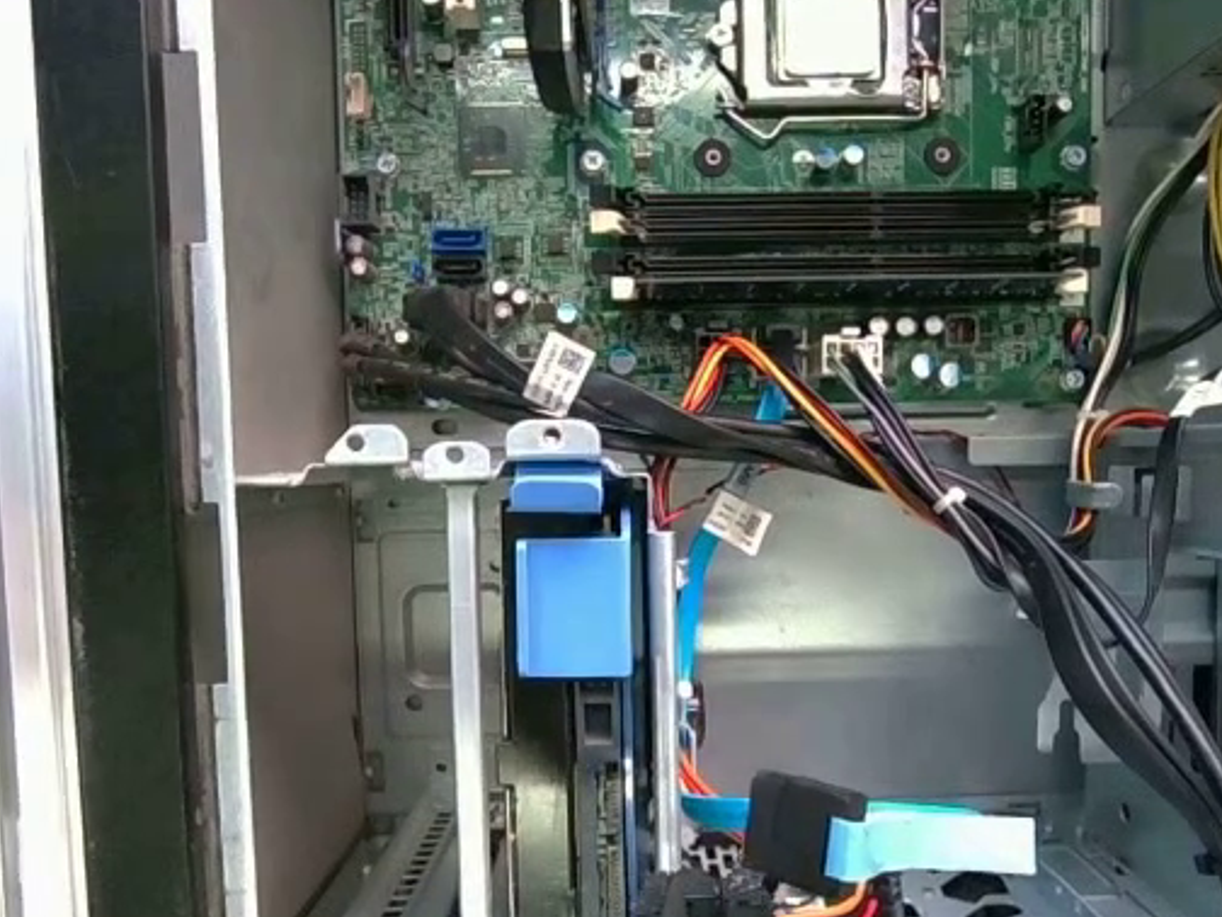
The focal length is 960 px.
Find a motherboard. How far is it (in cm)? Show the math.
Position in the image: (648, 149)
Edges: (343, 174), (1089, 174)
Span in pixels = 1089 - 343 = 746 px
True span: about 24.1 cm
Depth = focal length * true span / span in pixels = 960 * 24.1 / 746 = 31.0 cm
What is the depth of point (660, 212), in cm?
30.3
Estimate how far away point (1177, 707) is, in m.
0.226
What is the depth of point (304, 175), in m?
0.270
